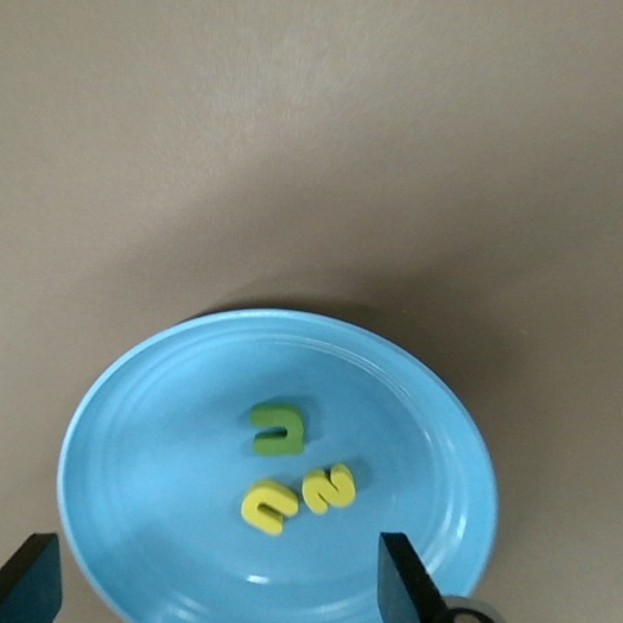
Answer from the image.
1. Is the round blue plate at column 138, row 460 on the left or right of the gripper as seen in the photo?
Left
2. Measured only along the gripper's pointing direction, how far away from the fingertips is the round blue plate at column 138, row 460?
Around 10.0 cm
